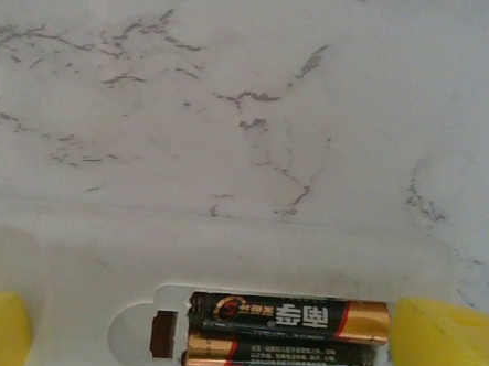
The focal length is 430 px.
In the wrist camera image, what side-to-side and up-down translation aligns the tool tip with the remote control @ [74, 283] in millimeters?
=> Translate 28 mm left and 10 mm up.
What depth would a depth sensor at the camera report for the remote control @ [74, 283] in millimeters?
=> It's about 91 mm away.
